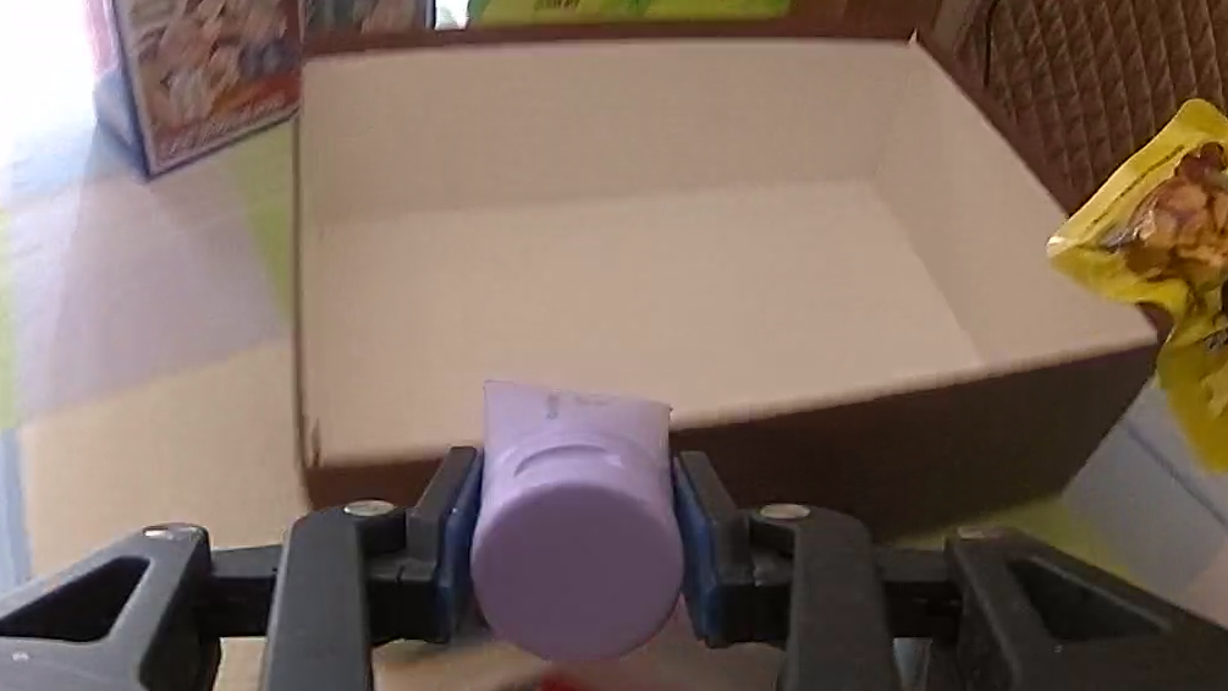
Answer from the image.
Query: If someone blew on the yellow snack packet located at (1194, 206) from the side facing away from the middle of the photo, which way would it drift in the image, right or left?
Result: Left
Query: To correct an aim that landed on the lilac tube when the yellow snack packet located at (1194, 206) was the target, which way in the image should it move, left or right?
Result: Right
